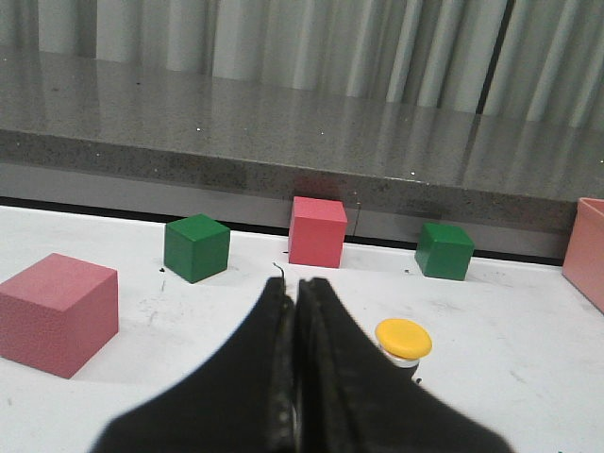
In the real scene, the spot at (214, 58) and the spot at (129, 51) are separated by 200 mm, point to point.
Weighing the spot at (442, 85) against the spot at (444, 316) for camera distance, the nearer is the spot at (444, 316).
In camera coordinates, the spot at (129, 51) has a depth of 1117 mm.
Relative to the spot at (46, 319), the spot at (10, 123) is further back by 241 mm.
